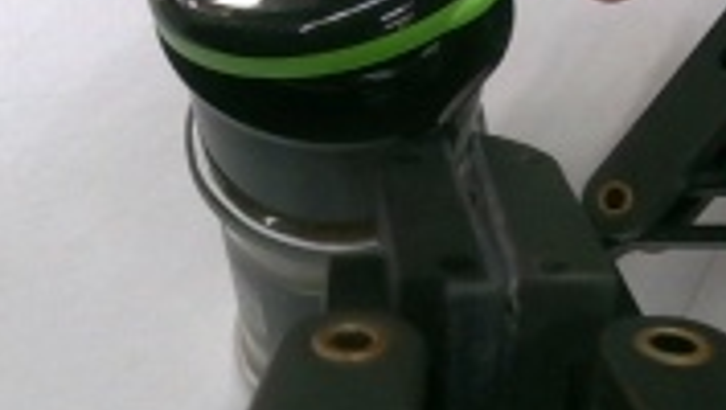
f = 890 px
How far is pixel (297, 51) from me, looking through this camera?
It's roughly 3.7 in from the lens.
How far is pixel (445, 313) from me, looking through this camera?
It's roughly 3.3 in from the lens.
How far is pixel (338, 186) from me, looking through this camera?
It's roughly 4.3 in from the lens.
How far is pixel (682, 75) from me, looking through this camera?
It's roughly 4.7 in from the lens.
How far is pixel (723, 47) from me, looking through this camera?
It's roughly 4.6 in from the lens.
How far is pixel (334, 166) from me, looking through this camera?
It's roughly 4.1 in from the lens.
